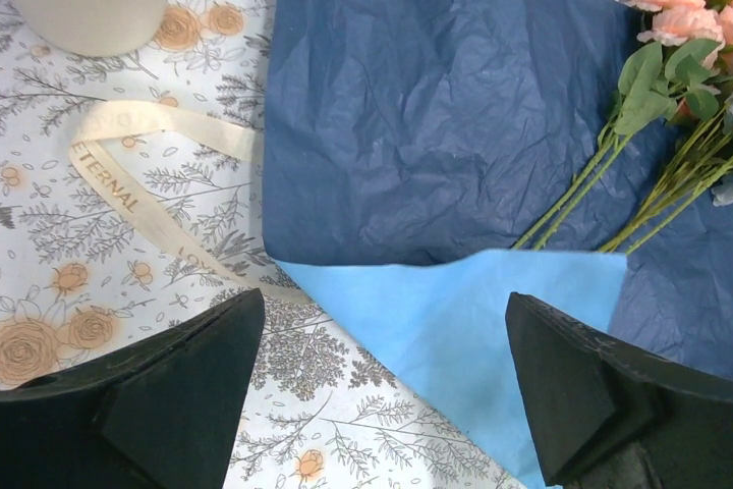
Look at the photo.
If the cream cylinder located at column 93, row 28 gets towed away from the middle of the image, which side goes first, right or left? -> Left.
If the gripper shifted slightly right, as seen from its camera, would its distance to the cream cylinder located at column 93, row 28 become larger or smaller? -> Larger.
